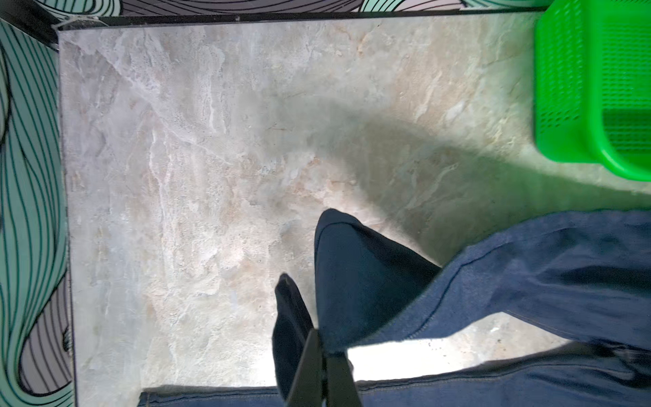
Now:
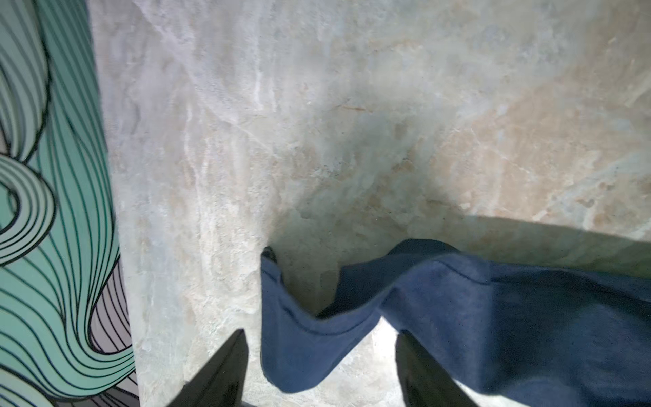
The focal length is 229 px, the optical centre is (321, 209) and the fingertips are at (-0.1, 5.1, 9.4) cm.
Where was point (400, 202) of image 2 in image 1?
[316, 185]
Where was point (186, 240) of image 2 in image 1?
[148, 241]
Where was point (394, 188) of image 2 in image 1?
[311, 176]
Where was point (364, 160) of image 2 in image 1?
[290, 160]
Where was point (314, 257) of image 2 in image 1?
[263, 233]
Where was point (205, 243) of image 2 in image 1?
[167, 240]
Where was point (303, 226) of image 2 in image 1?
[252, 211]
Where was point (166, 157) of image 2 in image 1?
[131, 172]
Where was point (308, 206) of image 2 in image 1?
[255, 196]
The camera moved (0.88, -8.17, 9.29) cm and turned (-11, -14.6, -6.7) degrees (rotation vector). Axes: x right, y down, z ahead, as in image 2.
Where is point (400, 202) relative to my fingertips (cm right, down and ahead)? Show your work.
In image 1: (316, 185)
Lens distortion: small
With the camera's turn undone = (316, 185) rotated by (11, 14.6, 6.7) degrees = (382, 141)
Shift in y = 141 - 202 = -61 px
Pixels from centre = 141 - 209 = -68 px
Depth = (focal length · move down - pixels from centre · move ahead) / shift = (229 · (-8.17) - (-68) · 9.29) / (-61) = (-1870.93 - (-631.72)) / (-61) = -1239.21 / (-61) = 20.3 cm
Right of the camera ≈ 7.1 cm
Down from the camera ≈ -0.5 cm
From the fingertips = (right, down, depth) - fingertips = (7.1, -0.5, 20.3) - (-0.1, 5.1, 9.4) = (7.2, -5.6, 10.9) cm
Between the fingers? no
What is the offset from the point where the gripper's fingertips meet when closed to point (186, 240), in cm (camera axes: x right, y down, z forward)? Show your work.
In image 1: (148, 241)
Lens distortion: small
With the camera's turn undone = (148, 241) rotated by (11, 14.6, 6.7) degrees = (227, 181)
Shift in y = 181 - 240 = -59 px
Pixels from centre = 181 - 209 = -28 px
Depth = (focal length · move down - pixels from centre · move ahead) / shift = (229 · (-8.17) - (-28) · 9.29) / (-59) = (-1870.93 - (-260.12)) / (-59) = -1610.81 / (-59) = 27.3 cm
Right of the camera ≈ -16.1 cm
Down from the camera ≈ 3.4 cm
From the fingertips = (right, down, depth) - fingertips = (-16.1, 3.4, 27.3) - (-0.1, 5.1, 9.4) = (-16.0, -1.7, 17.9) cm
Between the fingers? no
